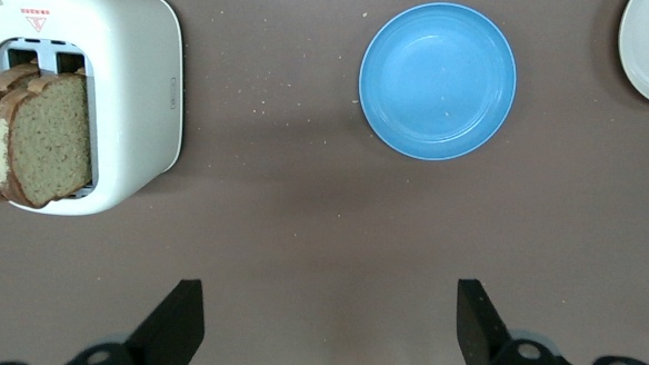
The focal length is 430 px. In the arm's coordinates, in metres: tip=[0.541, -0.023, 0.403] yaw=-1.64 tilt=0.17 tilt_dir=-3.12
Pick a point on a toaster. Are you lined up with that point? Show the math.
Toaster: at (107, 28)
Where the gripper would land: (346, 92)
Error right in the image ≈ -0.212 m
Error up in the image ≈ 0.092 m
Image right, in the arm's axes = (cos(yaw), sin(yaw)) = (cos(-1.64), sin(-1.64)) = (-0.069, -0.998)
Image up, in the arm's axes = (-sin(yaw), cos(yaw)) = (0.998, -0.069)
Move = error right × image right + error up × image up = -0.212 × (-0.069, -0.998) + 0.092 × (0.998, -0.069) = (0.106, 0.205) m
New position = tip + move = (0.541, -0.023) + (0.106, 0.205) = (0.647, 0.182) m
Length of the move = √(0.106² + 0.205²) = 0.231 m
Lined up (within 0.02 m)? 0.231 ≥ 0.02, so no
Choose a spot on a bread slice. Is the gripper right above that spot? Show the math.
Bread slice: at (46, 147)
Where the gripper would land: (346, 92)
Error right in the image ≈ -0.254 m
Error up in the image ≈ -0.006 m
Image right, in the arm's axes = (cos(yaw), sin(yaw)) = (cos(-1.64), sin(-1.64)) = (-0.069, -0.998)
Image up, in the arm's axes = (-sin(yaw), cos(yaw)) = (0.998, -0.069)
Move = error right × image right + error up × image up = -0.254 × (-0.069, -0.998) + (-0.006) × (0.998, -0.069) = (0.012, 0.254) m
New position = tip + move = (0.541, -0.023) + (0.012, 0.254) = (0.553, 0.231) m
Length of the move = √(0.012² + 0.254²) = 0.254 m
Lined up (within 0.02 m)? 0.254 ≥ 0.02, so no
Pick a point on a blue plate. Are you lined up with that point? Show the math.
Blue plate: at (438, 69)
Where the gripper would land: (346, 92)
Error right in the image ≈ 0.119 m
Error up in the image ≈ 0.028 m
Image right, in the arm's axes = (cos(yaw), sin(yaw)) = (cos(-1.64), sin(-1.64)) = (-0.069, -0.998)
Image up, in the arm's axes = (-sin(yaw), cos(yaw)) = (0.998, -0.069)
Move = error right × image right + error up × image up = 0.119 × (-0.069, -0.998) + 0.028 × (0.998, -0.069) = (0.020, -0.121) m
New position = tip + move = (0.541, -0.023) + (0.020, -0.121) = (0.561, -0.144) m
Length of the move = √(0.020² + (-0.121)²) = 0.123 m
Lined up (within 0.02 m)? 0.123 ≥ 0.02, so no
